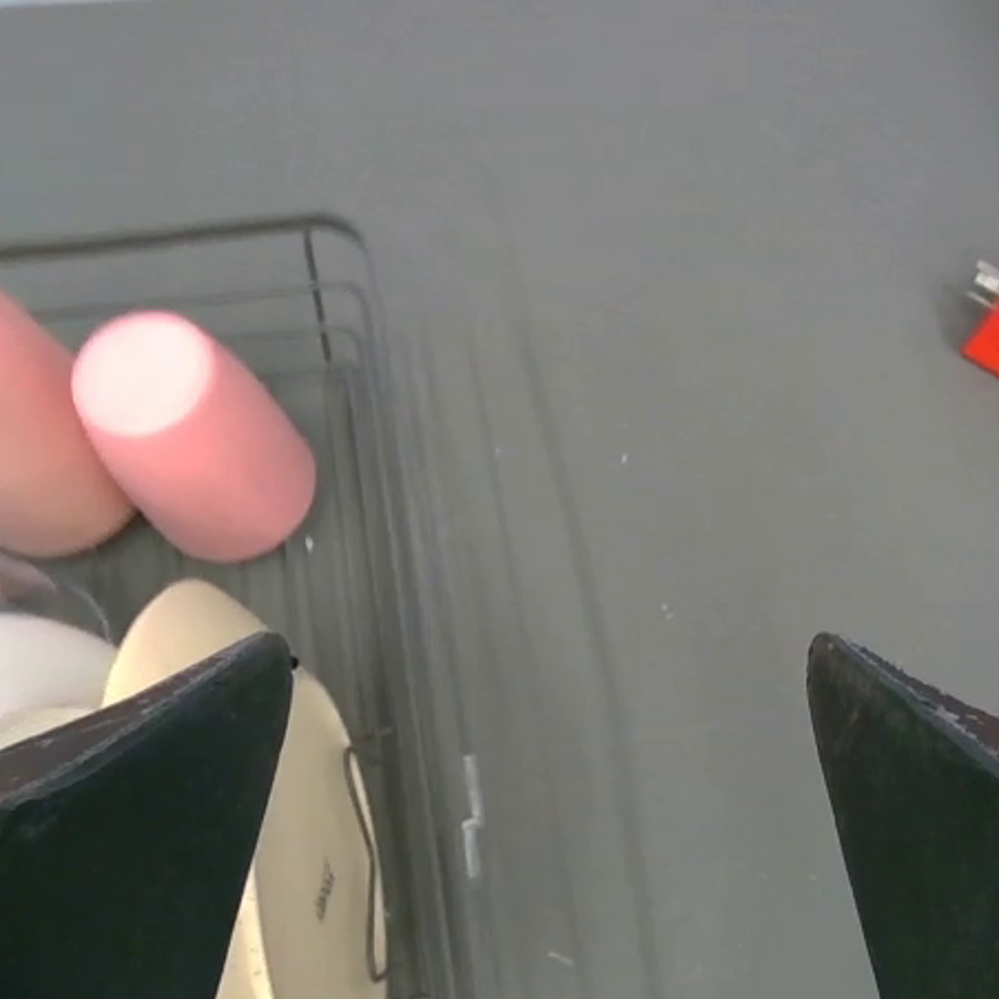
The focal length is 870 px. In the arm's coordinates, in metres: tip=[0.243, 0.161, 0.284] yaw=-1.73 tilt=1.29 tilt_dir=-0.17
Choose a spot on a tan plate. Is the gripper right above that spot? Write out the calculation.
Tan plate: pixel (300, 997)
Spot straight below the gripper: (533, 825)
Offset right in the image ≈ -0.060 m
Offset up in the image ≈ -0.059 m
Image right, in the arm's axes = (cos(yaw), sin(yaw)) = (cos(-1.73), sin(-1.73)) = (-0.159, -0.987)
Image up, in the arm's axes = (-sin(yaw), cos(yaw)) = (0.987, -0.159)
Move = offset right · image right + offset up · image up = -0.060 · (-0.159, -0.987) + (-0.059) · (0.987, -0.159) = (-0.049, 0.069) m
Target = tip + move = (0.243, 0.161) + (-0.049, 0.069) = (0.194, 0.230) m
Distance to move = √((-0.049)² + 0.069²) = 0.085 m
Lined up (within 0.02 m)? 0.085 ≥ 0.02, so no
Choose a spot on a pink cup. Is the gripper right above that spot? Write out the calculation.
Pink cup: pixel (182, 421)
Spot straight below the gripper: (533, 825)
Offset right in the image ≈ -0.132 m
Offset up in the image ≈ 0.127 m
Image right, in the arm's axes = (cos(yaw), sin(yaw)) = (cos(-1.73), sin(-1.73)) = (-0.159, -0.987)
Image up, in the arm's axes = (-sin(yaw), cos(yaw)) = (0.987, -0.159)
Move = offset right · image right + offset up · image up = -0.132 · (-0.159, -0.987) + 0.127 · (0.987, -0.159) = (0.146, 0.110) m
Target = tip + move = (0.243, 0.161) + (0.146, 0.110) = (0.389, 0.271) m
Distance to move = √(0.146² + 0.110²) = 0.183 m
Lined up (within 0.02 m)? 0.183 ≥ 0.02, so no
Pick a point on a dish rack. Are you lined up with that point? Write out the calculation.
Dish rack: pixel (282, 286)
Spot straight below the gripper: (533, 825)
Offset right in the image ≈ -0.145 m
Offset up in the image ≈ 0.285 m
Image right, in the arm's axes = (cos(yaw), sin(yaw)) = (cos(-1.73), sin(-1.73)) = (-0.159, -0.987)
Image up, in the arm's axes = (-sin(yaw), cos(yaw)) = (0.987, -0.159)
Move = offset right · image right + offset up · image up = -0.145 · (-0.159, -0.987) + 0.285 · (0.987, -0.159) = (0.304, 0.098) m
Target = tip + move = (0.243, 0.161) + (0.304, 0.098) = (0.547, 0.259) m
Distance to move = √(0.304² + 0.098²) = 0.319 m
Lined up (within 0.02 m)? 0.319 ≥ 0.02, so no
